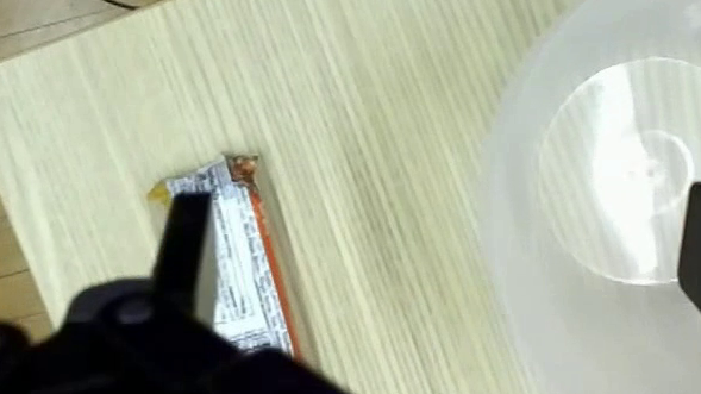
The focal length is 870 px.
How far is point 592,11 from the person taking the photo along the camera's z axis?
1.072 feet

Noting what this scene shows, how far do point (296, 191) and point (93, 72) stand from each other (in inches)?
4.09

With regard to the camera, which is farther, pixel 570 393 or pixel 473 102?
pixel 473 102

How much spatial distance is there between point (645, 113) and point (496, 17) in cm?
8.2

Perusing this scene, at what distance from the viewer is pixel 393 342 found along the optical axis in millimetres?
407

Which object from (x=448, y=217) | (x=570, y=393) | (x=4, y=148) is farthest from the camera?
(x=448, y=217)

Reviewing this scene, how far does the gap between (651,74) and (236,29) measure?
0.618ft

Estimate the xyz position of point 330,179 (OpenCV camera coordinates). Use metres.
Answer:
(-0.010, -0.008, 0.390)

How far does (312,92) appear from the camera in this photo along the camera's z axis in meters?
0.382

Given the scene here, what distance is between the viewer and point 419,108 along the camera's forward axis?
39.0cm

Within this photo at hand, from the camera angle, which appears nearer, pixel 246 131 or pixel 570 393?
pixel 570 393

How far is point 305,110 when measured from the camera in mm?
383

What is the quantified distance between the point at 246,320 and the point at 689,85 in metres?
0.225

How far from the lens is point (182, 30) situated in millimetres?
370

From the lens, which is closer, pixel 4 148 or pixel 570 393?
pixel 570 393

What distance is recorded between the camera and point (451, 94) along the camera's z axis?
391 mm

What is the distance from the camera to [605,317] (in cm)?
40.4

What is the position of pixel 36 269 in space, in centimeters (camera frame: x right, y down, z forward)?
(-14.0, 3.2, 38.1)

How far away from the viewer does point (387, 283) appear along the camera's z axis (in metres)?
0.402

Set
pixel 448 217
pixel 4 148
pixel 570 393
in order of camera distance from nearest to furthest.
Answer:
pixel 570 393, pixel 4 148, pixel 448 217

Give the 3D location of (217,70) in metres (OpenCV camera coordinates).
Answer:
(-0.059, -0.056, 0.375)

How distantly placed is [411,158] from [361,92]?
38 millimetres

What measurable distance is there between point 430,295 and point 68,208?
0.167 m
